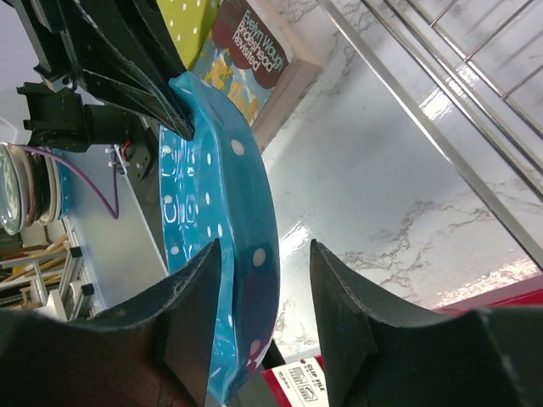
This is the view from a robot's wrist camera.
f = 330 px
Q1. In a straight line, how far is the rack seen at (493, 102) from the fingertips?
A. 246 millimeters B. 111 millimeters C. 366 millimeters D. 166 millimeters
A1. D.

